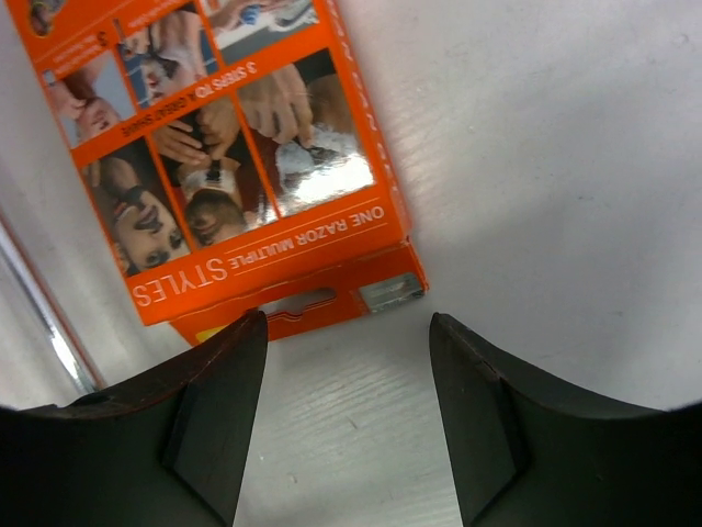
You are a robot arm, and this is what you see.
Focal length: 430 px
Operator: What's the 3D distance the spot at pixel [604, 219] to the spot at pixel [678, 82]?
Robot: 4.1 centimetres
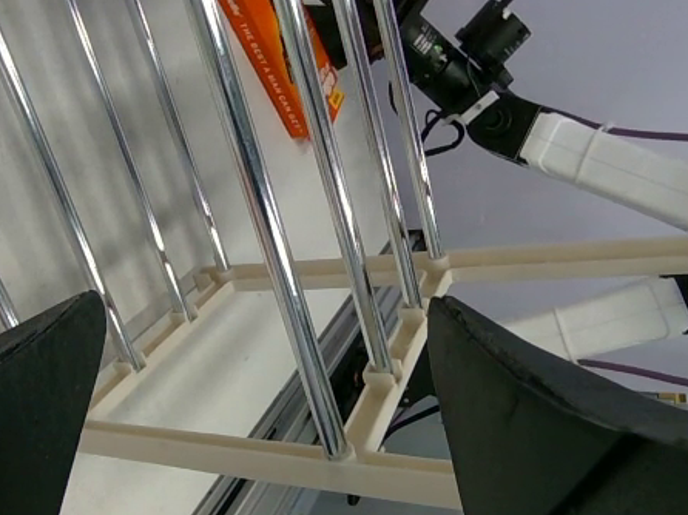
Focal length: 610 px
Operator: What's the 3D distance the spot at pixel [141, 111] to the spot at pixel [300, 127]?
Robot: 21.8 centimetres
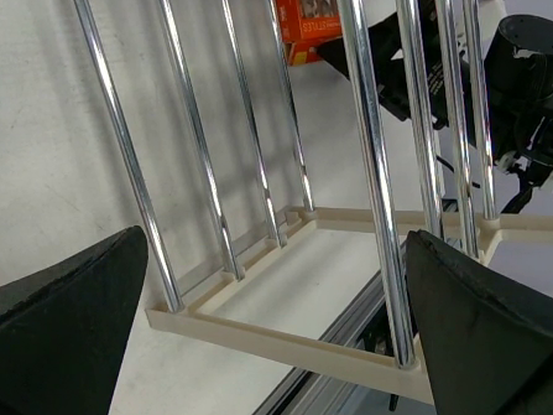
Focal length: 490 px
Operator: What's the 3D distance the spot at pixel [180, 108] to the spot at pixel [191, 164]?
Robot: 4.2 centimetres
